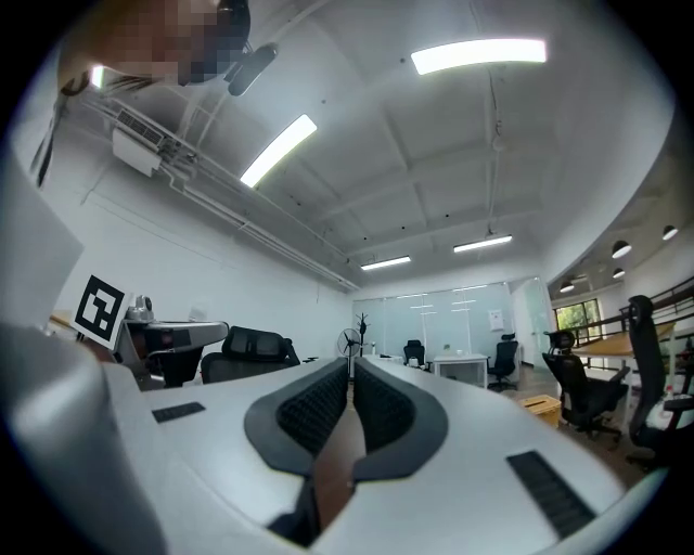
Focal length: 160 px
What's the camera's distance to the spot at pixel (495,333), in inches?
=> 112.1
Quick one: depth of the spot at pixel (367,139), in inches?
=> 78.9
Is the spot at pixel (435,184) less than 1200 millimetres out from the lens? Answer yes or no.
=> No
